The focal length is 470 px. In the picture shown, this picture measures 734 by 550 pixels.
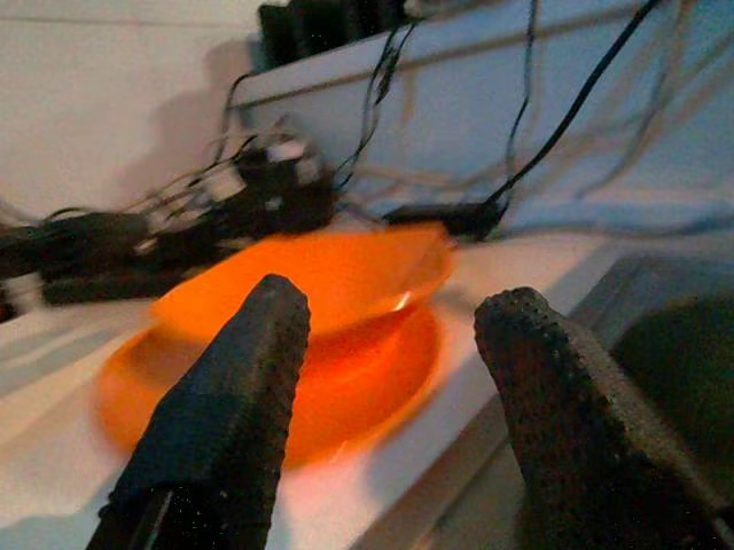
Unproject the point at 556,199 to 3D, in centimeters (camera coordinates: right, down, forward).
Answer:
(20.0, -7.0, 48.1)

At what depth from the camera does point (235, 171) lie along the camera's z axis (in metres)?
0.66

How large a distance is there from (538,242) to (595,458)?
431 mm

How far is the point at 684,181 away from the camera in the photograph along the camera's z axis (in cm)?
40.5

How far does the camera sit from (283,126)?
0.74 m

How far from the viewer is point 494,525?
17.6 cm

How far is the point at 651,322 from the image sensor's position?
30.9cm

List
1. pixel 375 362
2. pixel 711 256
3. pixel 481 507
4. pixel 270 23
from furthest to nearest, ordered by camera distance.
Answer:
pixel 270 23 > pixel 711 256 > pixel 375 362 > pixel 481 507

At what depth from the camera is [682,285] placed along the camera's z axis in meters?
0.33

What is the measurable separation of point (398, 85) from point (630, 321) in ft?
1.28

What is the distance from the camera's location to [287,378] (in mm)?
80

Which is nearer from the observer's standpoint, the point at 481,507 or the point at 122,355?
the point at 481,507

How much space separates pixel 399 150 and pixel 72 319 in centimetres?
43.2

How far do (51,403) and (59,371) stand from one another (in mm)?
57

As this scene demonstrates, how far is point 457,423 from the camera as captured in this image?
232mm

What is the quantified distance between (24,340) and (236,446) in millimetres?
524

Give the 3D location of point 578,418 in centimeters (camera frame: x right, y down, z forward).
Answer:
(3.0, 2.2, 6.5)

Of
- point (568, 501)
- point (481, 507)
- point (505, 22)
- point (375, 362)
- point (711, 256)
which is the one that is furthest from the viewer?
point (505, 22)

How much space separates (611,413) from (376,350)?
22.6 centimetres

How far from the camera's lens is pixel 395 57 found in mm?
533

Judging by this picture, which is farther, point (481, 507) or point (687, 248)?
point (687, 248)

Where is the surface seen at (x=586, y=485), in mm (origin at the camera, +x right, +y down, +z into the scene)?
(31, 31, 63)

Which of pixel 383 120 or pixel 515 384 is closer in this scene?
pixel 515 384
